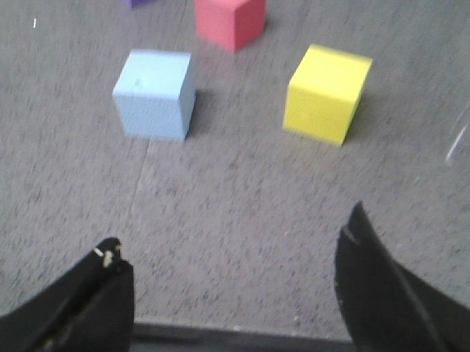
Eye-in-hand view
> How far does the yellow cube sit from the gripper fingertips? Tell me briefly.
Distance from the fingertips to the yellow cube: 264 mm.
